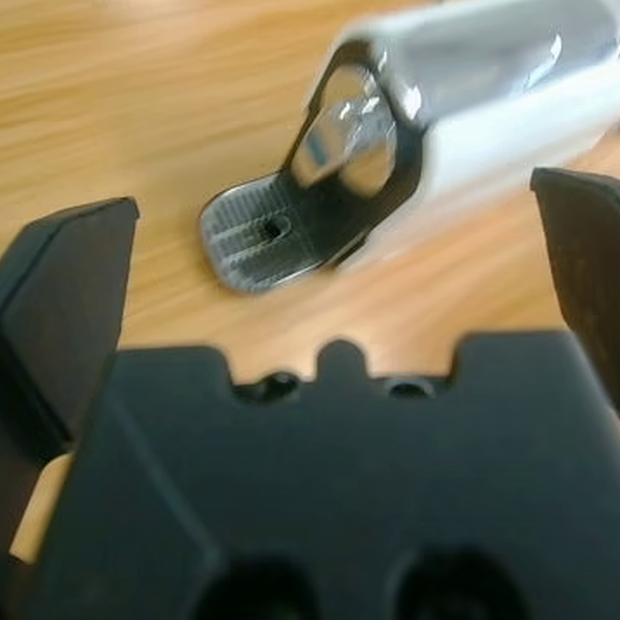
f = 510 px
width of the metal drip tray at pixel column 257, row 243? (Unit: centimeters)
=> 7.6
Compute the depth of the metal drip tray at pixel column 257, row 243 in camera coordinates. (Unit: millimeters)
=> 391
